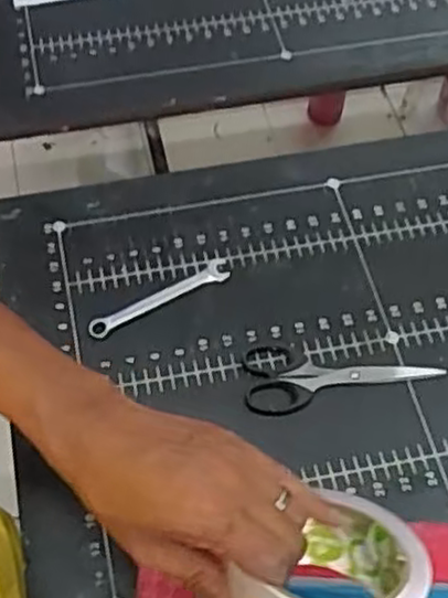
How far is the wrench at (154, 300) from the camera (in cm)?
63.6
